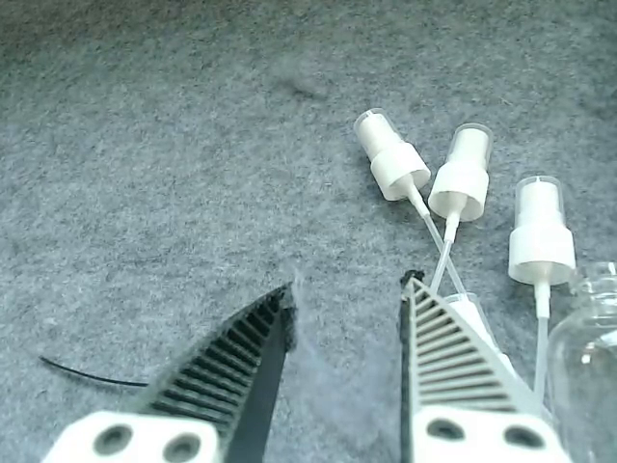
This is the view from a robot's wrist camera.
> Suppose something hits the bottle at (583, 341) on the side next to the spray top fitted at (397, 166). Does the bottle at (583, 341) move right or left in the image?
right
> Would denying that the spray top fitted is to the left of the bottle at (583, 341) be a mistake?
yes
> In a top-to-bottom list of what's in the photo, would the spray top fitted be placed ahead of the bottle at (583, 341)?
yes
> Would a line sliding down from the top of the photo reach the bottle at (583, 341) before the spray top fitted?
no
